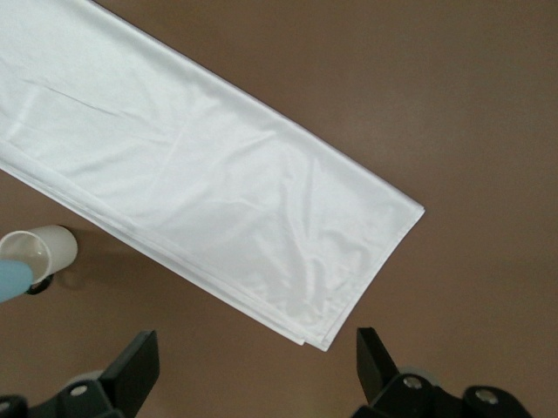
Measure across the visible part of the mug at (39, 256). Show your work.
Physical span ≈ 9.1 cm
Edges: (35, 228), (43, 280)
Span in the image = √((43 − 35)² + (280 − 228)²) = 53 px
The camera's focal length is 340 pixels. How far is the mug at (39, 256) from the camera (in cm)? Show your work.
Depth = focal length × physical span ÷ span in the image = 340 × 9.1 ÷ 53 = 58.4 cm
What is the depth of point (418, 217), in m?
0.620
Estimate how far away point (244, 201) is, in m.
0.630
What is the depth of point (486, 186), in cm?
61.7
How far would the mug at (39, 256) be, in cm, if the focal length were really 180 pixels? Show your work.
Depth = focal length × physical span ÷ span in the image = 180 × 9.1 ÷ 53 = 30.9 cm
